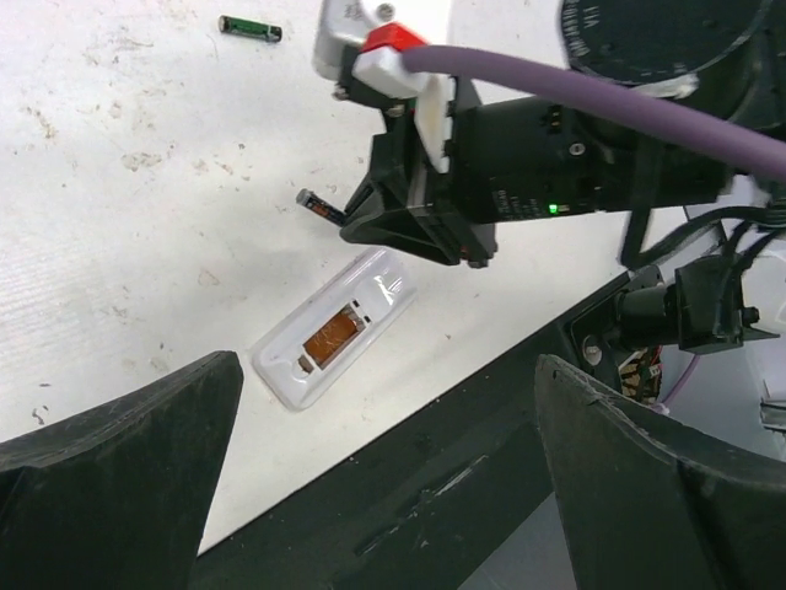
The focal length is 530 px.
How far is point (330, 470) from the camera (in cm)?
35.9
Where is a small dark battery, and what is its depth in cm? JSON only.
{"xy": [240, 27], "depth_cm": 36.3}
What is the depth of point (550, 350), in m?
0.510
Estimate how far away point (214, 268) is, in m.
0.334
